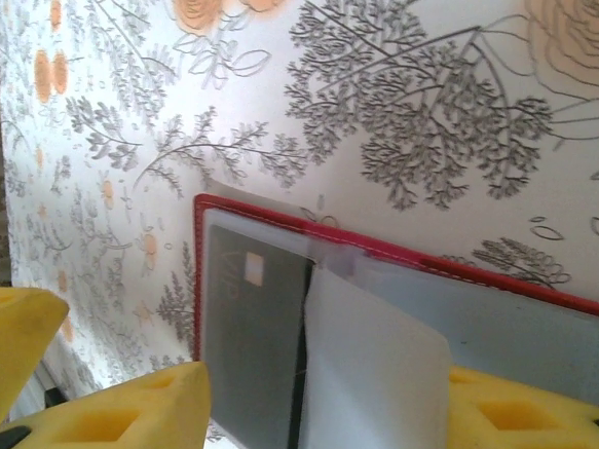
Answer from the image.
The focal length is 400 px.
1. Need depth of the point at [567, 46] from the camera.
I'd say 81 millimetres.
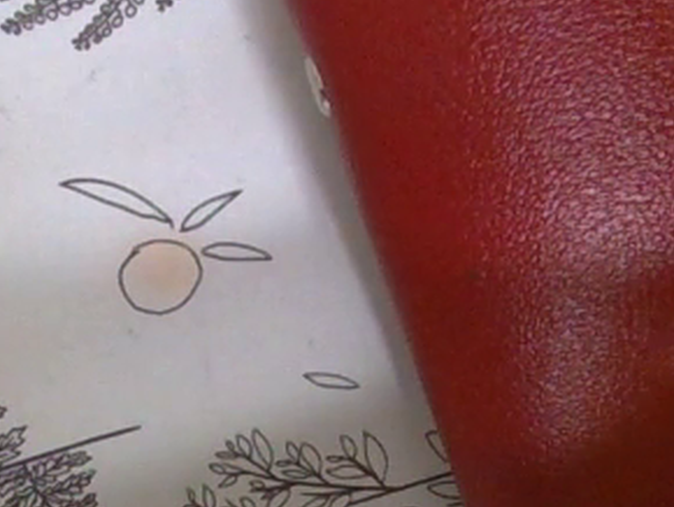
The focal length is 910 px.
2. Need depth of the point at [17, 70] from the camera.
I'd say 89 millimetres.
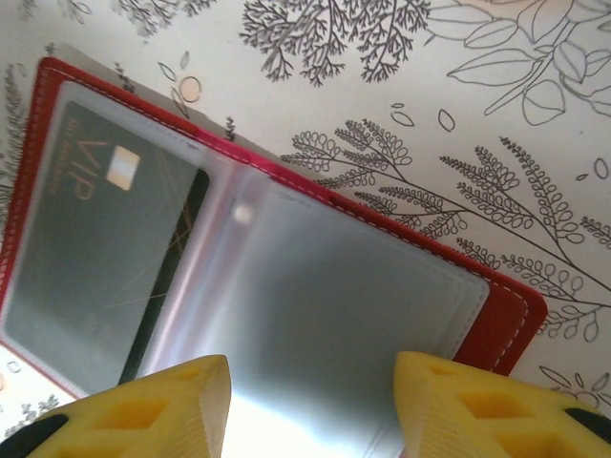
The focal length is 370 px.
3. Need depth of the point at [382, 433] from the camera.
I'd say 100 millimetres.
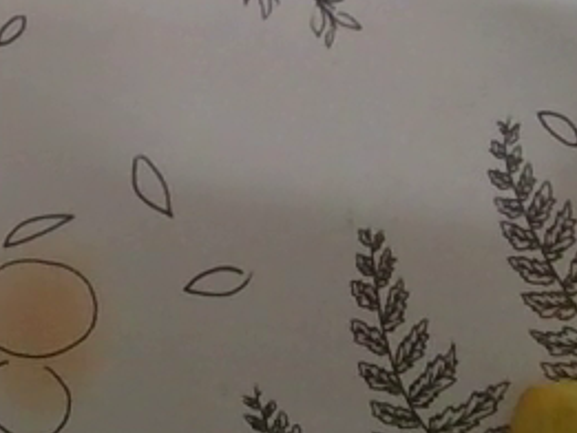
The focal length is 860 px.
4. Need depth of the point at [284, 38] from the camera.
I'd say 90 millimetres.
